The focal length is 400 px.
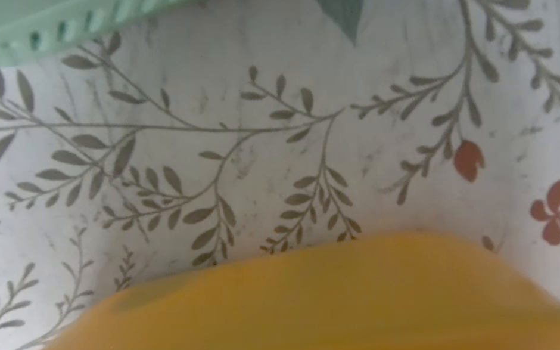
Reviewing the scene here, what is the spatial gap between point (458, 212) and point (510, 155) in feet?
0.066

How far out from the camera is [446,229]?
11.1 cm

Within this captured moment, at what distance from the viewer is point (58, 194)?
12.0 cm

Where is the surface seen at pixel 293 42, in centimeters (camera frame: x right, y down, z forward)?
(0.4, -3.1, 10.6)

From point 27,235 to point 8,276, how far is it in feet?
0.048

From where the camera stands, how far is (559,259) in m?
0.110

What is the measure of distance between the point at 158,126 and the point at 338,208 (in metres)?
0.053

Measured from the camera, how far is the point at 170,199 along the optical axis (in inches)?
4.61

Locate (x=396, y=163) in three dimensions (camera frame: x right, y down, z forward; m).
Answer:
(0.033, -0.003, 0.109)

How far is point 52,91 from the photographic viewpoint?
11.4 cm

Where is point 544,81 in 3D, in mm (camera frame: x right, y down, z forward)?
(70, -23, 102)

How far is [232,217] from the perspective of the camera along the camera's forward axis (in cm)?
11.6

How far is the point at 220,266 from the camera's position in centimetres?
11.4

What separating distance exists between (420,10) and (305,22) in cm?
2.9

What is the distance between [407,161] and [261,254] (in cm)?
4.9

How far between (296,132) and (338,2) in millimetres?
32

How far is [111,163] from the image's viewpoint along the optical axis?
0.383ft

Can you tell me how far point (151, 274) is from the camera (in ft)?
0.400
